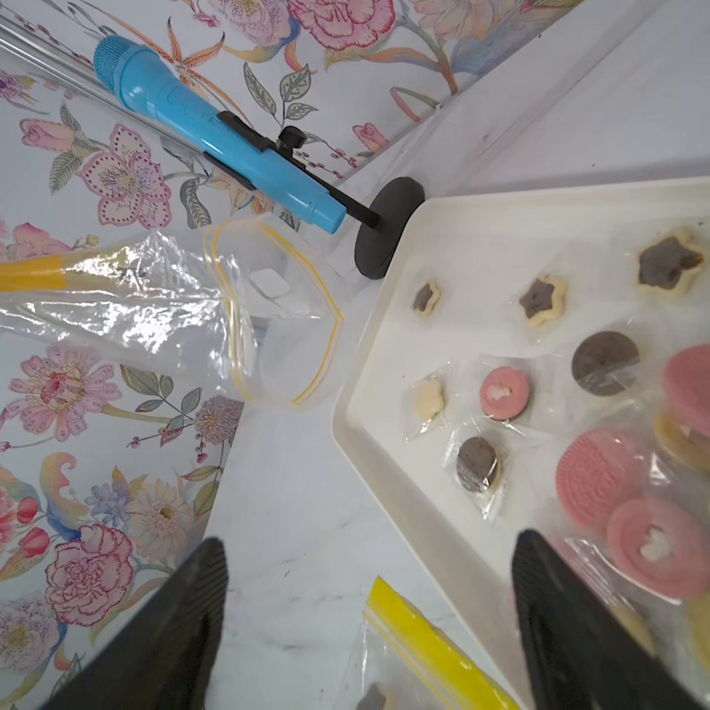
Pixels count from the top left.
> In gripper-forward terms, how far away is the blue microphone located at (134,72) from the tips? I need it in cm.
31.1 cm forward.
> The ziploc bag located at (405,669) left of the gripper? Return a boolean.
false
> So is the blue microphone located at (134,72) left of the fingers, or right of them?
I'm going with left.
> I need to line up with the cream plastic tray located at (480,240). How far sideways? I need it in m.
0.088 m to the right, approximately.
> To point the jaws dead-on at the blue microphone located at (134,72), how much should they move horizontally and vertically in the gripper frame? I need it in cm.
You'd move 18.7 cm to the left and 12.5 cm up.
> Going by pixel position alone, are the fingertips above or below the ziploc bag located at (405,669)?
In the picture, the fingertips are above the ziploc bag located at (405,669).
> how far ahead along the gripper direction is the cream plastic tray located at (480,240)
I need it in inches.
9.6 in in the pointing direction.
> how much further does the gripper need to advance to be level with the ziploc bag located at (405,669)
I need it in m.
0.075 m or so.
